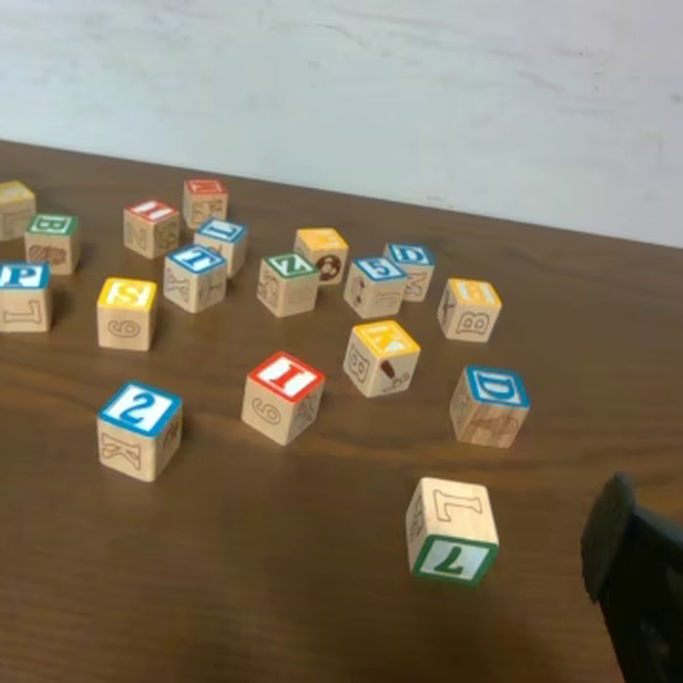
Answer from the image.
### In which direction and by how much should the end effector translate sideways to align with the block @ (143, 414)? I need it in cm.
left by 6 centimetres

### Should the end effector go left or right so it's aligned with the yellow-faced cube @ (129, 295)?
left

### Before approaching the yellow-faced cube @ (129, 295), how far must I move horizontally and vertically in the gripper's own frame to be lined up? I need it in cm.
left by 8 centimetres and down by 5 centimetres

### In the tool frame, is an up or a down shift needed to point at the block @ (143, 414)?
down

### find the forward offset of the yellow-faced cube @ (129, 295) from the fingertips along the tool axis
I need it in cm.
26 centimetres

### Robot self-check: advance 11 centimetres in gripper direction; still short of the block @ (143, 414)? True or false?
true

